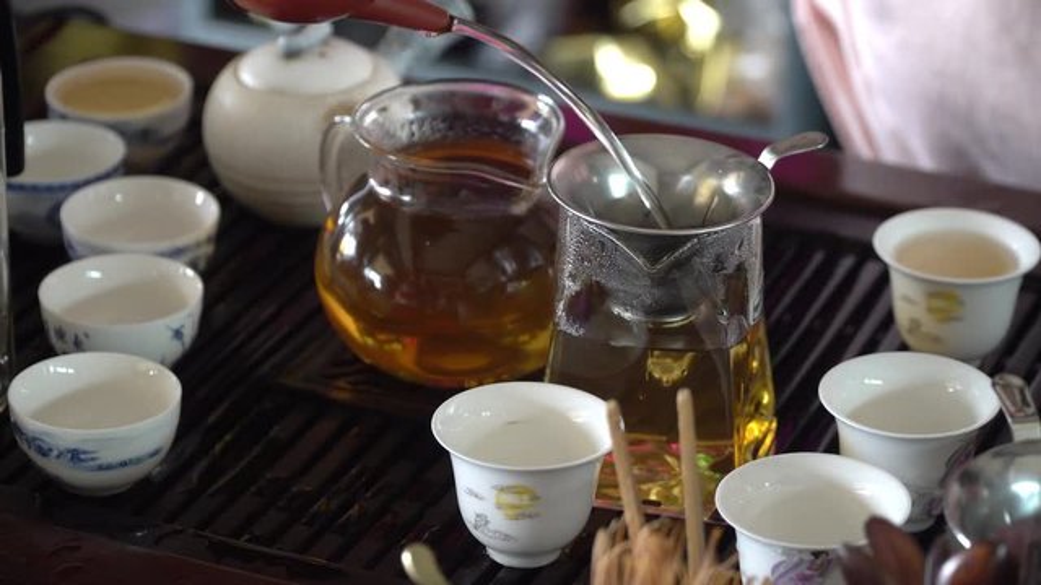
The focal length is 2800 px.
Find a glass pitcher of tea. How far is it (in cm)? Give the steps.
Position in the image: (666, 307)
Endpoints: (640, 135), (708, 509)
Span in the image = √((708 − 640)² + (509 − 135)²) = 380 px
Physical span ≈ 13.7 cm
Distance = focal length × physical span ÷ span in the image = 2800 × 13.7 ÷ 380 = 100.9 cm
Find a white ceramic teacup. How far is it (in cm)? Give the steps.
Position in the image: (524, 465)
Endpoints: (516, 382), (534, 566)
Span in the image = √((534 − 516)² + (566 − 382)²) = 185 px
Physical span ≈ 6.5 cm
Distance = focal length × physical span ÷ span in the image = 2800 × 6.5 ÷ 185 = 98.4 cm
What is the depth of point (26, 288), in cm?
117.0
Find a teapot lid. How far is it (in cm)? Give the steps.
Position in the image: (308, 69)
Endpoints: (238, 72), (374, 64)
Span in the image = √((374 − 238)² + (72 − 64)²) = 136 px
Physical span ≈ 5.9 cm
Distance = focal length × physical span ÷ span in the image = 2800 × 5.9 ÷ 136 = 121.5 cm
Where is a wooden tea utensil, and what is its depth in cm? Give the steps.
Position in the image: (625, 472)
Endpoints: (610, 400), (635, 537)
Span in the image = √((635 − 610)² + (537 − 400)²) = 139 px
Physical span ≈ 4.5 cm
Distance = focal length × physical span ÷ span in the image = 2800 × 4.5 ÷ 139 = 90.6 cm
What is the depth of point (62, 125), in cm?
124.4
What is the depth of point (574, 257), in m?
1.00
